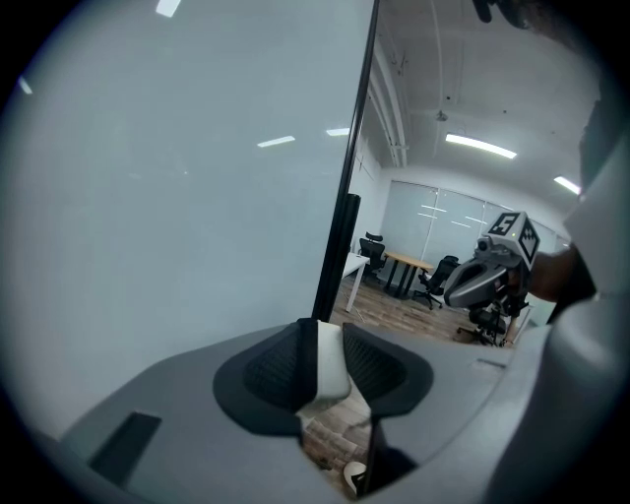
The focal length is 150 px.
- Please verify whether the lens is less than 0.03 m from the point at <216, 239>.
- no
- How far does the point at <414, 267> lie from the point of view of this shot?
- 2.80 m
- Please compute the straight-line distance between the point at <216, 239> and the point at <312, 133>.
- 0.10 m
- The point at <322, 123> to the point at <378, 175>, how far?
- 3.69 m
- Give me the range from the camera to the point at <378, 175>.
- 3.08 m
